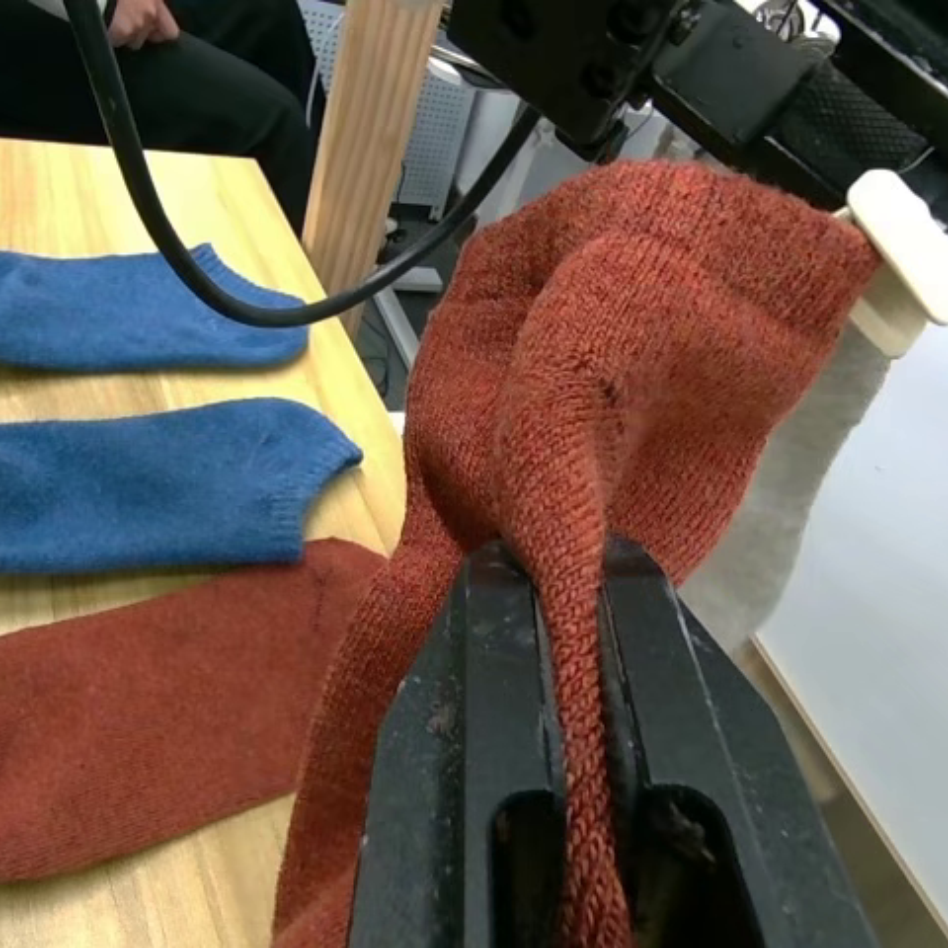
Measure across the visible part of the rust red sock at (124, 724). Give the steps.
Physical size ≈ 8.2 cm
Opposite edges: (91, 615), (159, 840)
Size in the image = √((159 - 91)² + (840 - 615)²) = 235 px
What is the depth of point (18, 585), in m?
0.28
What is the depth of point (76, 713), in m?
0.25
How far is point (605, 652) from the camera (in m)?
0.07
